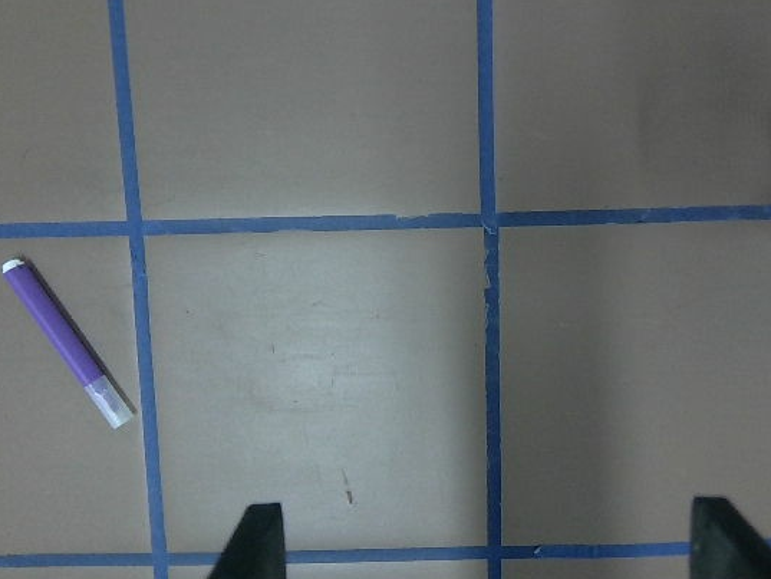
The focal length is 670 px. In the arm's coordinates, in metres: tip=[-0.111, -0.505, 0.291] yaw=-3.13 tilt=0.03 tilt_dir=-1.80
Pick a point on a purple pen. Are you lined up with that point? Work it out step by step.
Purple pen: at (27, 286)
Going straight down, the gripper lands at: (450, 323)
Error right in the image ≈ -0.286 m
Error up in the image ≈ 0.033 m
Image right, in the arm's axes = (cos(yaw), sin(yaw)) = (cos(-3.13), sin(-3.13)) = (-1.000, -0.012)
Image up, in the arm's axes = (-sin(yaw), cos(yaw)) = (0.012, -1.000)
Move = error right · image right + error up · image up = -0.286 · (-1.000, -0.012) + 0.033 · (0.012, -1.000) = (0.286, -0.030) m
Target = tip + move = (-0.111, -0.505) + (0.286, -0.030) = (0.175, -0.535) m
Distance to move = √(0.286² + (-0.030)²) = 0.288 m
Lined up (within 0.02 m)? 0.288 ≥ 0.02, so no
